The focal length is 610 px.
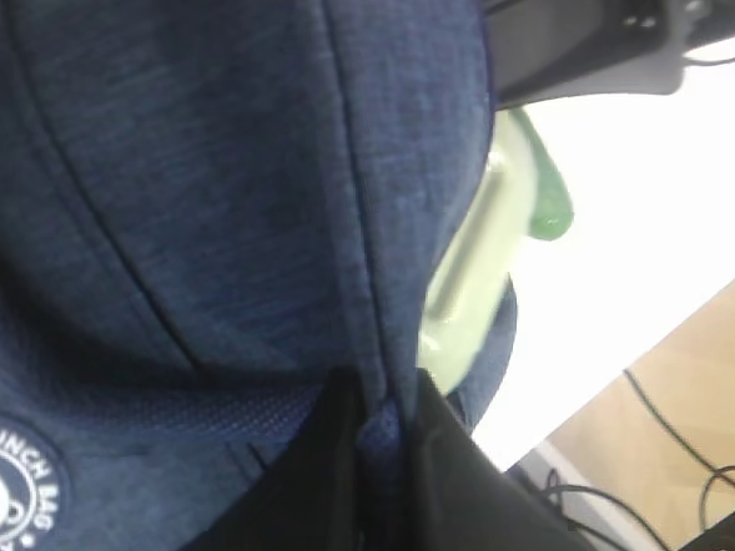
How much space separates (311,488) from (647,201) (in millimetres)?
382

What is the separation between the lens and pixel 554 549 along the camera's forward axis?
0.065m

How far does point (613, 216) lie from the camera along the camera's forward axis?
0.392 m

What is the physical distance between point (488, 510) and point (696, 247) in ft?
1.335

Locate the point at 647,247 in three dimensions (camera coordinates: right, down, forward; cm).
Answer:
(18.3, -1.9, 40.4)

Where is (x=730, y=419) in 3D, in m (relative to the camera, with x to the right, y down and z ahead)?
(0.824, 0.326, 1.419)

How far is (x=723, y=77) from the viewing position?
42.0 cm

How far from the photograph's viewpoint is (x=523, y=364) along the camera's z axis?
37.4 centimetres

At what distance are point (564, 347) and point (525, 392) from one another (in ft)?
0.125

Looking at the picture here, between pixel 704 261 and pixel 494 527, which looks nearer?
pixel 494 527

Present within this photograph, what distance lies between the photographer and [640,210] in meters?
0.400

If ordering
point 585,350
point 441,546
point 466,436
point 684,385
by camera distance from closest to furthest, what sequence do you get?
point 441,546 < point 466,436 < point 585,350 < point 684,385

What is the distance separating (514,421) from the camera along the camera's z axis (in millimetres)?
374

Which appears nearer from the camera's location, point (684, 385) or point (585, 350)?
point (585, 350)

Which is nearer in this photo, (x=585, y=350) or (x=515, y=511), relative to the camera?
(x=515, y=511)

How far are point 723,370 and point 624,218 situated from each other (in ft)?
3.997

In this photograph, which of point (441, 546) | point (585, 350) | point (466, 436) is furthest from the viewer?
point (585, 350)

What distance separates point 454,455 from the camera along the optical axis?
8.6 cm

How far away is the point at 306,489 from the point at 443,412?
2.9 cm

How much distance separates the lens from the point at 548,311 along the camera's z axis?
379 millimetres

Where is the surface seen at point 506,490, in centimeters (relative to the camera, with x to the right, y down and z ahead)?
(1.7, 2.7, 7.8)

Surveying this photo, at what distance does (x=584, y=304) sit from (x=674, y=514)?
1211mm

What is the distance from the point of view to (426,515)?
2.87 inches
